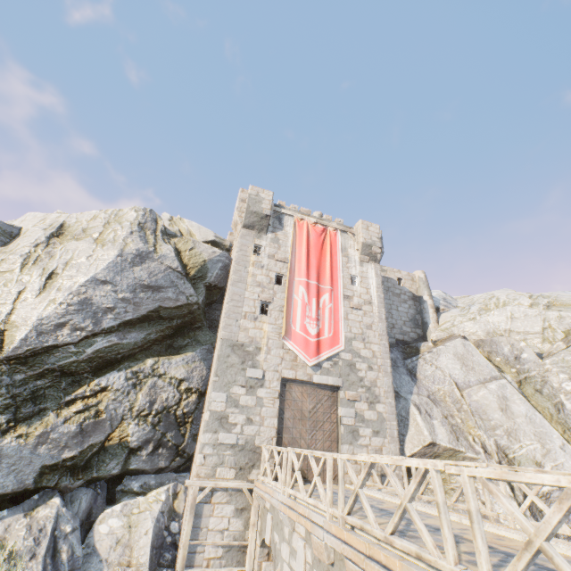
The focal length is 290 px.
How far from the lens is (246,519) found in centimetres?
1033

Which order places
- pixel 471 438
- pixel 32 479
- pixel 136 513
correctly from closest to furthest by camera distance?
pixel 32 479 < pixel 136 513 < pixel 471 438

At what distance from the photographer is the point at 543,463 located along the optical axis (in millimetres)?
12867

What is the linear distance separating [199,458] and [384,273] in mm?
17645

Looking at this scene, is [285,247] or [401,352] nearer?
[285,247]

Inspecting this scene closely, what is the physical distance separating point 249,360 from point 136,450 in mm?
5397

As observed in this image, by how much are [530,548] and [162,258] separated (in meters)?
15.1

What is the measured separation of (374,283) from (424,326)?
6.76 m

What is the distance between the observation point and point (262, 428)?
11.8 metres

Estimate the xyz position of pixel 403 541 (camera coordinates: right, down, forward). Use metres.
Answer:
(1.62, 3.51, 3.92)

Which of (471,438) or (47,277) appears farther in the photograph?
(471,438)

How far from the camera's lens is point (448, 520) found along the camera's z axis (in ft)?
11.2

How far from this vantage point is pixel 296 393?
13141 mm

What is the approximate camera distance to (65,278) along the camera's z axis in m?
11.9

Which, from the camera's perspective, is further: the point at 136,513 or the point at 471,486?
the point at 136,513

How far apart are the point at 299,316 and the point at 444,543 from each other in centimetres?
1134

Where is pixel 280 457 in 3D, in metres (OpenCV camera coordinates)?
(-0.15, 5.39, 8.95)

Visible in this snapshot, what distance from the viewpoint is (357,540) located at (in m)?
4.67

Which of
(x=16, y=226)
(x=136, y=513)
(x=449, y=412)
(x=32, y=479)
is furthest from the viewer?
(x=16, y=226)

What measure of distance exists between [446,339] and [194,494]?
57.8 ft

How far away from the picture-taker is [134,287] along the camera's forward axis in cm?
1301

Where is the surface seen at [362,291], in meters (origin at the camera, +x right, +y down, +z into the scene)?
(4.57, 0.34, 16.89)

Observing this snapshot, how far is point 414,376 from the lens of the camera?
17.3 m
